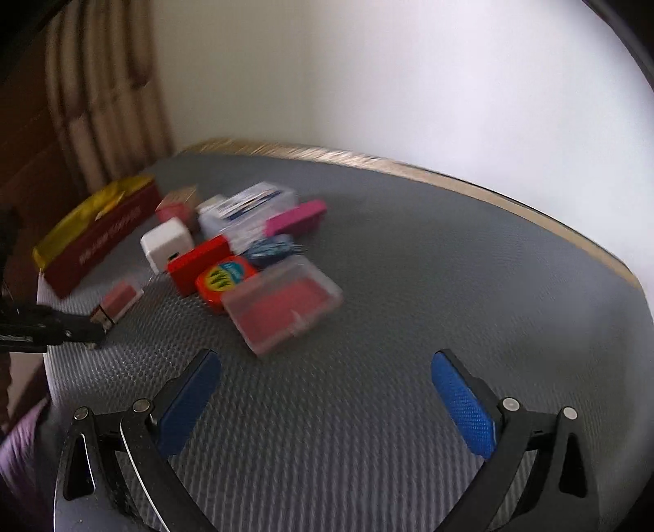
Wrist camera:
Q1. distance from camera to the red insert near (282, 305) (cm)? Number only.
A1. 16.4

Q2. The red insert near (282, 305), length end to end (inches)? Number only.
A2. 2.4

